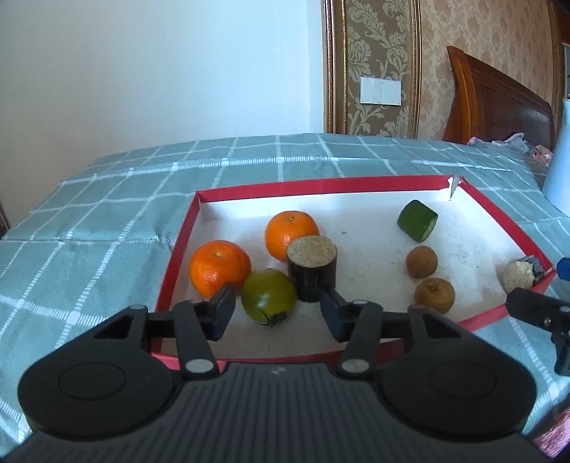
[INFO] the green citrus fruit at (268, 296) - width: 3cm.
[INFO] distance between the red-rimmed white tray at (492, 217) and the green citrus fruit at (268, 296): 26cm.
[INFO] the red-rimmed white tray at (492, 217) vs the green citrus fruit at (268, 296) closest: The green citrus fruit.
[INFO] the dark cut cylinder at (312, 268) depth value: 16cm.
